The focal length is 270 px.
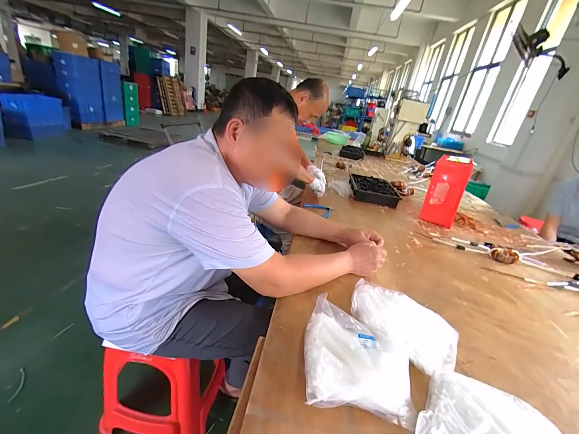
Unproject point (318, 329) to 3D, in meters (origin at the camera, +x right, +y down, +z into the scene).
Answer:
(0.055, 0.215, 0.524)

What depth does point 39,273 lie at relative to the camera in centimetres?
153.4

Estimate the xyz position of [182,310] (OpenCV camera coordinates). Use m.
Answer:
(-0.288, 0.254, 0.741)

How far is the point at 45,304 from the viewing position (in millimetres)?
1403

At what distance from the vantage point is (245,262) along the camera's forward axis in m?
0.588

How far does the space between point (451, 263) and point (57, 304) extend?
72.58 inches

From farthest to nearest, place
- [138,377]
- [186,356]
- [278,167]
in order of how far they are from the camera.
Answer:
[138,377] → [186,356] → [278,167]

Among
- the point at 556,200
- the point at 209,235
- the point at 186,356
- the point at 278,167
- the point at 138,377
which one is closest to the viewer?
the point at 209,235

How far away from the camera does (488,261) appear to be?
1.009 meters

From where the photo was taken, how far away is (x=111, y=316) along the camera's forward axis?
0.689 m

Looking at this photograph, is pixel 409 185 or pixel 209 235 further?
pixel 409 185

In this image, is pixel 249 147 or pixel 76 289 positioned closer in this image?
pixel 249 147

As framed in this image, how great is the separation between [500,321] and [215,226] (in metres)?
0.739

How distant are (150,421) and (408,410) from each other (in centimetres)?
87.9

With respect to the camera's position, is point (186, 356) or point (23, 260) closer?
point (186, 356)

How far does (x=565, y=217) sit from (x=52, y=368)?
254.0cm

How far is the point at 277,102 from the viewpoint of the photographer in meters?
0.602

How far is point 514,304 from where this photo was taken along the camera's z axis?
2.504 ft

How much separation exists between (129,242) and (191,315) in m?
0.257

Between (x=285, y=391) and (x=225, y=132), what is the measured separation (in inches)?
20.83

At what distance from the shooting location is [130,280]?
2.214ft

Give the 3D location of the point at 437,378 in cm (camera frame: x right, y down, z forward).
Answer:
(25.6, 28.0, 47.6)

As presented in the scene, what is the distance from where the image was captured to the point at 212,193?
1.796 feet
